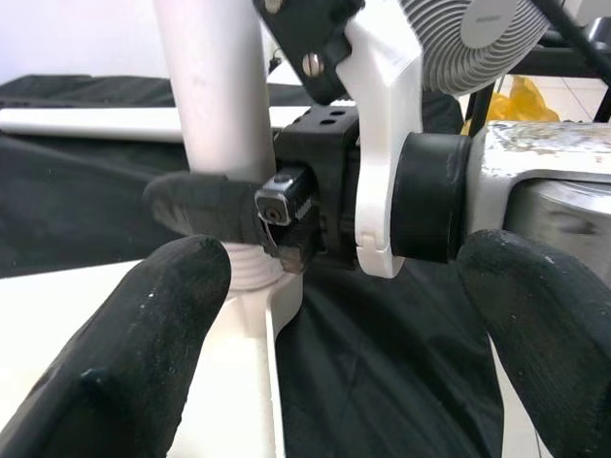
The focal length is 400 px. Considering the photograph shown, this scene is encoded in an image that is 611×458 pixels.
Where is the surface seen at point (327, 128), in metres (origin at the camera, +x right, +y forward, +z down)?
(0.007, 0.131, -0.034)

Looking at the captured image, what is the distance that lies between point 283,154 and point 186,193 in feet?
0.139

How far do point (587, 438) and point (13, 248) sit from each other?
12.87 inches

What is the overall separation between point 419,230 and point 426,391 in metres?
0.104

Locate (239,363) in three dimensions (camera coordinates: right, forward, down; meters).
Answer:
(-0.033, 0.196, 0.067)

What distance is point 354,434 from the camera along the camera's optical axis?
17.6cm

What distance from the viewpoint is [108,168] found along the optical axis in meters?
0.335

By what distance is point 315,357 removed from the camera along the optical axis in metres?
0.206

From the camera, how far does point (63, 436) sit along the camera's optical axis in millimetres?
53

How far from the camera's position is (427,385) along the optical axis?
19.1 centimetres

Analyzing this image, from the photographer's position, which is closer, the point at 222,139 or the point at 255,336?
the point at 222,139

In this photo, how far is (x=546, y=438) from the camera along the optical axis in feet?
0.230

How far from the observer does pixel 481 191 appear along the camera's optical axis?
110 mm

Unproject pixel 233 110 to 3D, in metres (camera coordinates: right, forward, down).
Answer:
(-0.026, 0.141, -0.043)

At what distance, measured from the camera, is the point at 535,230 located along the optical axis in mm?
106

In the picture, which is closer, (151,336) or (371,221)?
(151,336)

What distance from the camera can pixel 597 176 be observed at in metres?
0.098

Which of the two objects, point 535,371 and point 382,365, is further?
point 382,365

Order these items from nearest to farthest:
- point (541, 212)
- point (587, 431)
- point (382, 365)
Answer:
1. point (587, 431)
2. point (541, 212)
3. point (382, 365)

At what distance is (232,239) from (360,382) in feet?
0.330

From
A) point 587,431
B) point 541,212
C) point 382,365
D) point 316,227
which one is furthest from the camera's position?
point 382,365

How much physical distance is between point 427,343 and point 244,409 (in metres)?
0.100
